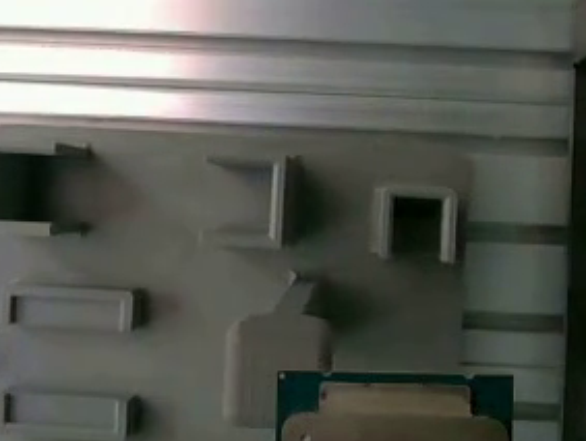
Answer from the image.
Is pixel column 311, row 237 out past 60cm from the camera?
No
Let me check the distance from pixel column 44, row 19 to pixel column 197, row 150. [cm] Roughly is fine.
10cm
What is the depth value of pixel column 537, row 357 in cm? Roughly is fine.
37cm.
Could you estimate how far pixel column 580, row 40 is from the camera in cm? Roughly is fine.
33cm or so.
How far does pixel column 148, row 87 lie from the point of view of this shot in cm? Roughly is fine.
That's 38cm.
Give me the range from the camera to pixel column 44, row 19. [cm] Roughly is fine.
Estimated at 38cm.
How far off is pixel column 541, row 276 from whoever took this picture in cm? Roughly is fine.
Around 37cm.
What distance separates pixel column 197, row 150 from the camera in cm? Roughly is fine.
Close to 37cm.
